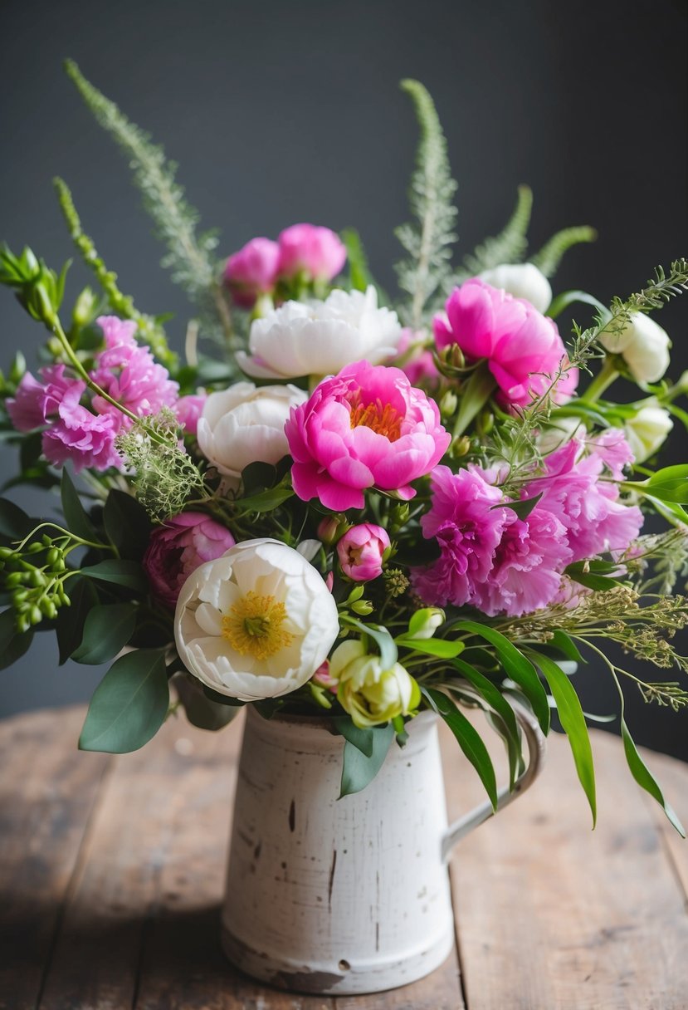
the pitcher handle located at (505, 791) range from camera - 103.6 cm
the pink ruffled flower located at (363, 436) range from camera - 86.6 cm
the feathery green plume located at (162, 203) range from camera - 117.5 cm
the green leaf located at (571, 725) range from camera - 92.5 cm
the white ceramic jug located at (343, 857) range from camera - 100.3 cm
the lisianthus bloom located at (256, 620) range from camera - 87.2 cm
